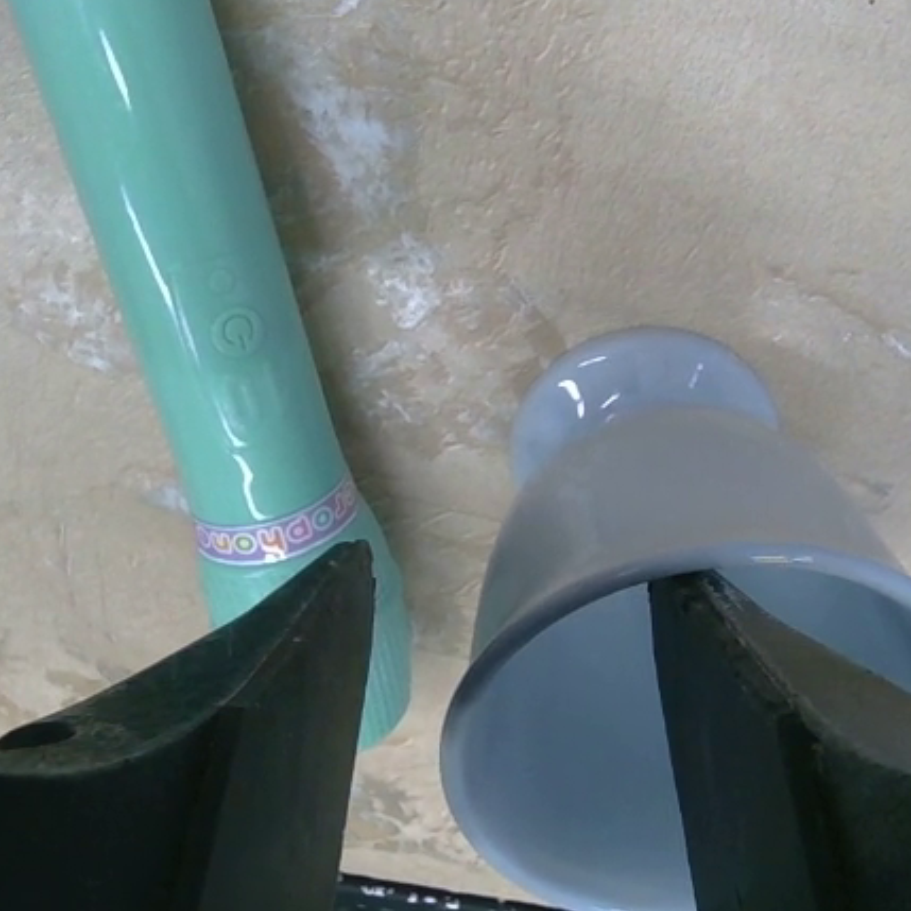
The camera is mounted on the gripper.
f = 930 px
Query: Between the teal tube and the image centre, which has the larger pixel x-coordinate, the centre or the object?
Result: the centre
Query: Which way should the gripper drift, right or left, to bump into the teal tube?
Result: left
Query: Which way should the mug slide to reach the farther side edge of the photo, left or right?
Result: left
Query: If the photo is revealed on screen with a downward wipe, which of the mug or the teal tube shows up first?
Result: the teal tube
